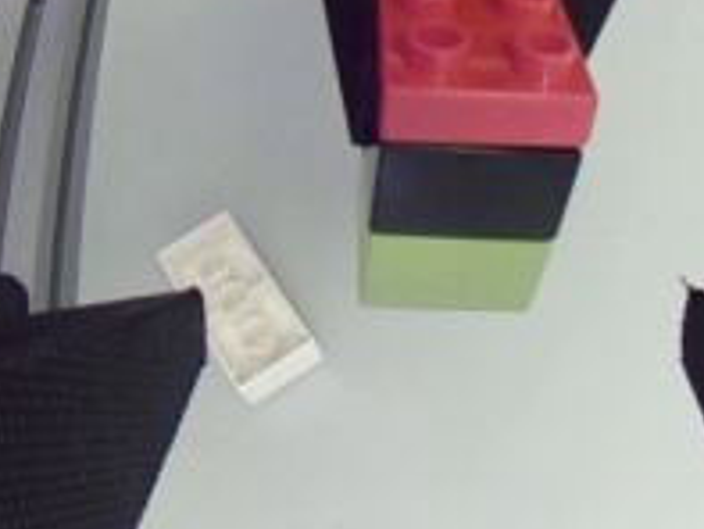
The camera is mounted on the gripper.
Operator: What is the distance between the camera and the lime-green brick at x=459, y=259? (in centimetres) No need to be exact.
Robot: Approximately 13 centimetres.
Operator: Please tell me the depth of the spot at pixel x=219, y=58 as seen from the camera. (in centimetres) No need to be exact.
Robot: Approximately 36 centimetres.
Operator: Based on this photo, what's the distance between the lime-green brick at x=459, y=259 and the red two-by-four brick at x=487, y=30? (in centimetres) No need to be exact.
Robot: Approximately 4 centimetres.
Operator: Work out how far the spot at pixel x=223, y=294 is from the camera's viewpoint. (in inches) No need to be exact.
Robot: Approximately 11 inches.
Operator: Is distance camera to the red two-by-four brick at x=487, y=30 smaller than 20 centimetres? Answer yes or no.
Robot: Yes.
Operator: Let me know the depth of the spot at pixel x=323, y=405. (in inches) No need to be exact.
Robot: Approximately 11 inches.
